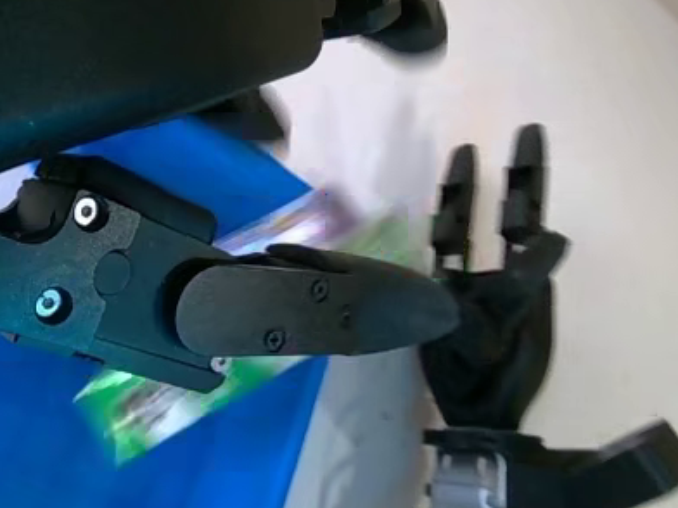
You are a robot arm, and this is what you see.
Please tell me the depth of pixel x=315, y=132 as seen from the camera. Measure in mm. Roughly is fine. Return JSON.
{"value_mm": 440}
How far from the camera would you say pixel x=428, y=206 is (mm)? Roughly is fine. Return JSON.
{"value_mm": 493}
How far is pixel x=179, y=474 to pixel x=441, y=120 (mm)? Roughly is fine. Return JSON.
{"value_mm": 313}
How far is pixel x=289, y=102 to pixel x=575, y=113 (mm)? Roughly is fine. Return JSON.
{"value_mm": 301}
